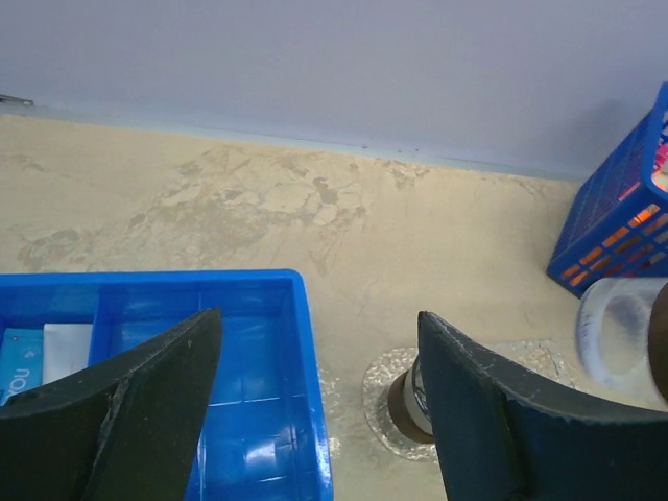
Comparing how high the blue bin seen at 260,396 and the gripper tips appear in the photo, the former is lower.
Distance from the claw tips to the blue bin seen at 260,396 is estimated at 277 mm.
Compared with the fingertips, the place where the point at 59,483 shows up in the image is lower.
